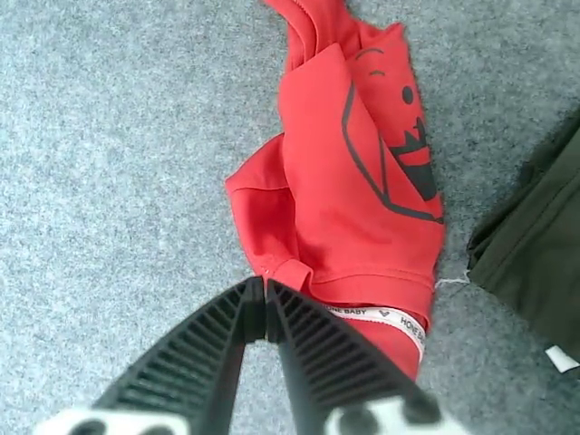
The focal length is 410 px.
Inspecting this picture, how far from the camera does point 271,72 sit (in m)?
0.274

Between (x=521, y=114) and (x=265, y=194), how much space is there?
166 millimetres

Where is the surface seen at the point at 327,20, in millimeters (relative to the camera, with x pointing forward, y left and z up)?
(220, -21, 106)

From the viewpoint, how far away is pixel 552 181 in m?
0.232

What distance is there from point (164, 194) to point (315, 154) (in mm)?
122

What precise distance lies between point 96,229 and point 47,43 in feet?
0.454

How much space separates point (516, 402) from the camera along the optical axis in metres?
0.255

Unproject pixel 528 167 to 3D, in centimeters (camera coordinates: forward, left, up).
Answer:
(25.4, -14.8, 3.1)

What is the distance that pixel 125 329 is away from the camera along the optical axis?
28.7cm

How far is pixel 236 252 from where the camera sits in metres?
0.277

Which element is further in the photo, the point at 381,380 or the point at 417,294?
the point at 417,294

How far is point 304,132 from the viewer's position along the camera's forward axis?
217mm

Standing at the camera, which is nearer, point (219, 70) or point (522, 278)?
point (522, 278)

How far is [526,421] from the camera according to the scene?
25.4cm

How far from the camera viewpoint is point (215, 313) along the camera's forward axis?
0.368ft

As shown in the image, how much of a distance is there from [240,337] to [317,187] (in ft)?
0.392

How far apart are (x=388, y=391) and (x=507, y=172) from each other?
0.715 ft

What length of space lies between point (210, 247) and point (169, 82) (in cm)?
11.7

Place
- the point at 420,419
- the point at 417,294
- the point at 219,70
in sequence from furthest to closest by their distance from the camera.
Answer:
the point at 219,70, the point at 417,294, the point at 420,419

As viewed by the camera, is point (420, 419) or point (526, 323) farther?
point (526, 323)

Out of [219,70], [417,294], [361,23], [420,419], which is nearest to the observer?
[420,419]

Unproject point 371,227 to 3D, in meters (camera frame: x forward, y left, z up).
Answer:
(0.216, -0.044, -0.005)

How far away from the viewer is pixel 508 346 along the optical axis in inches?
10.05
